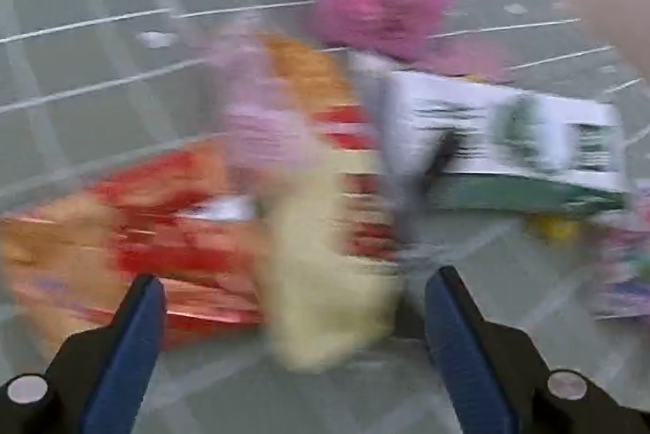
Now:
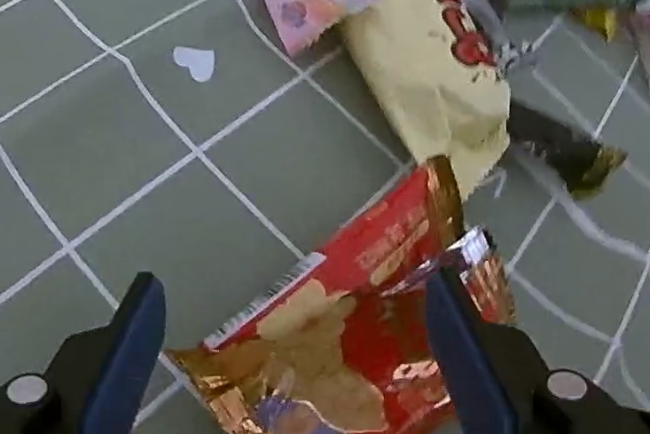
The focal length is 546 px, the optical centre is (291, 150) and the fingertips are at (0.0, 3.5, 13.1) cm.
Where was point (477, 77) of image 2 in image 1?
[363, 268]
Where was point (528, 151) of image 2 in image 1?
[413, 347]
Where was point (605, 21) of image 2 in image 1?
[549, 230]
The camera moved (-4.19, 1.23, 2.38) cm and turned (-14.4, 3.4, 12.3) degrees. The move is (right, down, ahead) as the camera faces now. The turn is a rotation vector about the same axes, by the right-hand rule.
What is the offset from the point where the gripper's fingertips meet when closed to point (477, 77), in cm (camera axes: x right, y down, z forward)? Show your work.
In image 1: (363, 268)
Lens distortion: small
Without the rotation = (363, 268) rotated by (14.4, -3.4, -12.3) degrees = (338, 116)
Disparity in x = 338 - 477 = -139 px
Pixels from centre = 338 - 291 = 47 px
Depth = (focal length * move right - pixels from centre * move ahead) / disparity = (546 * (-4.19) - 47 * 2.38) / (-139) = (-2287.74 - 111.86) / (-139) = -2399.6 / (-139) = 17.3 cm
Right of the camera ≈ 6.2 cm
Down from the camera ≈ -2.4 cm
Offset = (right, down, depth) - fingertips = (6.2, -2.4, 17.3) - (0.0, 3.5, 13.1) = (6.2, -5.9, 4.2) cm
Would closing now pinch that exact spot? no
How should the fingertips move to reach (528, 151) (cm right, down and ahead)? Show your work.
In image 1: (413, 347)
Lens distortion: significant, but it mostly cancels in the depth
Without the rotation = (413, 347) rotated by (14.4, -3.4, -12.3) degrees = (397, 177)
Disparity in x = 397 - 528 = -131 px
Pixels from centre = 397 - 291 = 106 px
Depth = (focal length * move right - pixels from centre * move ahead) / disparity = (546 * (-4.19) - 106 * 2.38) / (-131) = (-2287.74 - 252.28) / (-131) = -2540.02 / (-131) = 19.4 cm
Right of the camera ≈ 9.0 cm
Down from the camera ≈ 0.0 cm
Offset = (right, down, depth) - fingertips = (9.0, 0.0, 19.4) - (0.0, 3.5, 13.1) = (9.0, -3.5, 6.3) cm
Would closing now pinch that exact spot? no
